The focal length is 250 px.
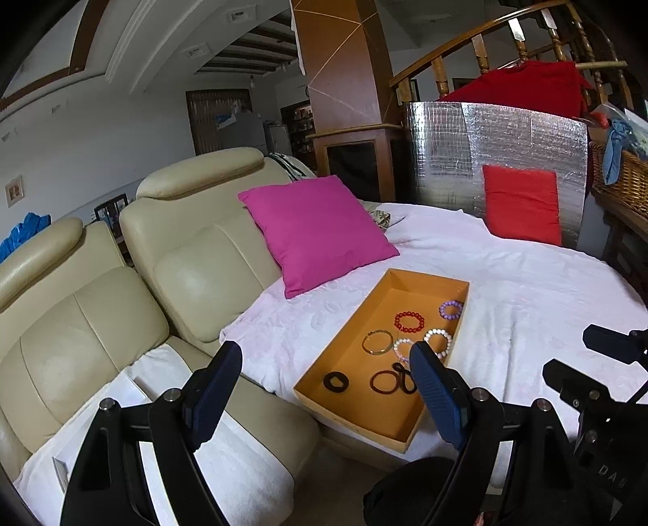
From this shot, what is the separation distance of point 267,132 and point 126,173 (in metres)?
2.88

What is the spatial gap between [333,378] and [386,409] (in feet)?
0.39

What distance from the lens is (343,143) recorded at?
1.12 m

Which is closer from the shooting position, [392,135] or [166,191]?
[166,191]

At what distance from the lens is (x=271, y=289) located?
0.71m

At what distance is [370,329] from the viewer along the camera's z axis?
512mm

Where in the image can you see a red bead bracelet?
[409, 321]

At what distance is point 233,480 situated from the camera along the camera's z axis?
0.27 metres

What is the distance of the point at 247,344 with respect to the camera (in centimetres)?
57.2

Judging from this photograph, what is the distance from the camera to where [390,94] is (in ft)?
3.38

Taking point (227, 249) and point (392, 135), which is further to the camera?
point (392, 135)

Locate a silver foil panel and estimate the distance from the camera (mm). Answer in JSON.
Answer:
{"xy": [485, 141], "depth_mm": 892}

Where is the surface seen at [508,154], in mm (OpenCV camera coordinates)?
(907, -604, 853)

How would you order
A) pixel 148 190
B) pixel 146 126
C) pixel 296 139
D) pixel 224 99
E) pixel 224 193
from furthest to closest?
pixel 296 139, pixel 224 99, pixel 146 126, pixel 224 193, pixel 148 190

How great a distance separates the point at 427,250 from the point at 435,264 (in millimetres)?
109

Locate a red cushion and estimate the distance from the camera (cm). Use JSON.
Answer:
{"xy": [520, 204], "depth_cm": 82.1}

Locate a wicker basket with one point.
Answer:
[624,173]

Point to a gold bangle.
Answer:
(378, 342)

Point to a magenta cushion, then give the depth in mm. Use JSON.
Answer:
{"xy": [316, 233], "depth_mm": 699}

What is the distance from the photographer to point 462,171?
1056mm

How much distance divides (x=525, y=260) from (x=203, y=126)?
5066mm

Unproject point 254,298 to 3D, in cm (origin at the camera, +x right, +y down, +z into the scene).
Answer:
(-19.5, 6.1, 67.9)

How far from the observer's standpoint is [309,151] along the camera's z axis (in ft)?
16.29
